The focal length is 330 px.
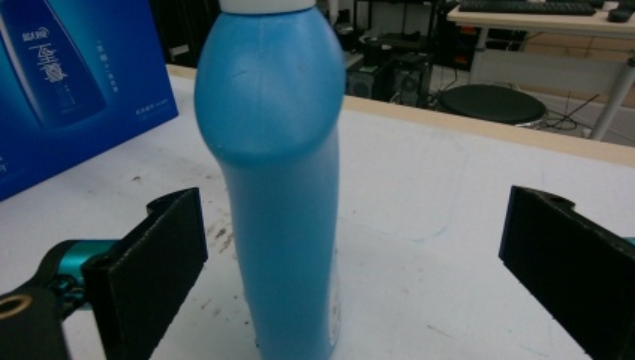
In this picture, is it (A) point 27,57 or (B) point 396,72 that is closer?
(A) point 27,57

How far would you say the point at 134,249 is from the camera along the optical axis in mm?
64

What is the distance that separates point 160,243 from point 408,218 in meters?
0.230

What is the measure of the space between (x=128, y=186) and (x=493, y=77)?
1.621 meters

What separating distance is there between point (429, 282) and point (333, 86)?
17.3 cm

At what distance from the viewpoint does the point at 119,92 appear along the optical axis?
37.4 centimetres

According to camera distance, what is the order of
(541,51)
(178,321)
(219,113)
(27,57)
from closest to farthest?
(219,113), (178,321), (27,57), (541,51)

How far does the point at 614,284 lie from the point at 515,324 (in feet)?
0.531

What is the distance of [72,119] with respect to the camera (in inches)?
13.43

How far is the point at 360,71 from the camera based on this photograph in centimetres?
153.6

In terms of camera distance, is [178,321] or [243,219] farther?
[178,321]

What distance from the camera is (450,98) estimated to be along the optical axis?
1026mm

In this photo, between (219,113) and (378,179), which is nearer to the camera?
(219,113)

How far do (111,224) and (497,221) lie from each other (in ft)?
1.073

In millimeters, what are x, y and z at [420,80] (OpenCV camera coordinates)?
(502, -482, 1579)

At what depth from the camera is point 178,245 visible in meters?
0.082

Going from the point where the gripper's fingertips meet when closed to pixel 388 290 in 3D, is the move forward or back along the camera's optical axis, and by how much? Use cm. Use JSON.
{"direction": "forward", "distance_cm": 10.5}

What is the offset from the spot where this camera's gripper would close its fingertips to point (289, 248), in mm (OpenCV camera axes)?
(-19, 18, 6)

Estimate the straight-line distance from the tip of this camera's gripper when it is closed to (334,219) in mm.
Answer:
22

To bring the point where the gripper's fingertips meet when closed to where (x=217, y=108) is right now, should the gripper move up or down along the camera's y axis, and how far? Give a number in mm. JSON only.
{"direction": "up", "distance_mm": 27}

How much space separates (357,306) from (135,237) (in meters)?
0.170

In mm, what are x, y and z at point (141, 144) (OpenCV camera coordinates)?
(-212, -42, 392)

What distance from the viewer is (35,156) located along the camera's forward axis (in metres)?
0.323

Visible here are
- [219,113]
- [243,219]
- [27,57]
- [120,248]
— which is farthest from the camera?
[27,57]

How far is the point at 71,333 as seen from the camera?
199 mm

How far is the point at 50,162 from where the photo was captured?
13.22 inches

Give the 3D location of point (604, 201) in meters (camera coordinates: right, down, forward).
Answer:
(0.252, 0.019, 0.283)
